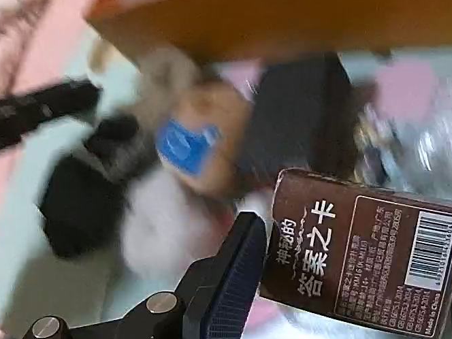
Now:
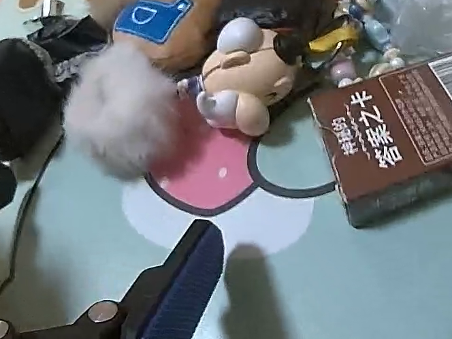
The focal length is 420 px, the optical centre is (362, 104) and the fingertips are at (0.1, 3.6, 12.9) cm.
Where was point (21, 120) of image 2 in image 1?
[87, 220]
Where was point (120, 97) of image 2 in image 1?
[161, 238]
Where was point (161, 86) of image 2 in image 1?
[193, 228]
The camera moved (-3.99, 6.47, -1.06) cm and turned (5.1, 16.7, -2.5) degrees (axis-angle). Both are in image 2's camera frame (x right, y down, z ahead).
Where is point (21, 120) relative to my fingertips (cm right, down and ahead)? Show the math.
Same point in image 1: (87, 220)
Lens distortion: too large to triangulate
Estimated depth ≈ 14.7 cm
Right of the camera ≈ -15.8 cm
Down from the camera ≈ 0.7 cm
Offset = (right, down, depth) − fingertips = (-15.8, 0.7, 14.7) − (0.1, 3.6, 12.9) = (-15.9, -2.9, 1.8) cm
Between the fingers? no
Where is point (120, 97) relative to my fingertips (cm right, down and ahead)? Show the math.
Same point in image 1: (161, 238)
Lens distortion: too large to triangulate
Estimated depth ≈ 13.5 cm
Right of the camera ≈ -8.8 cm
Down from the camera ≈ -0.3 cm
Offset = (right, down, depth) − fingertips = (-8.8, -0.3, 13.5) − (0.1, 3.6, 12.9) = (-8.9, -3.9, 0.6) cm
Between the fingers? no
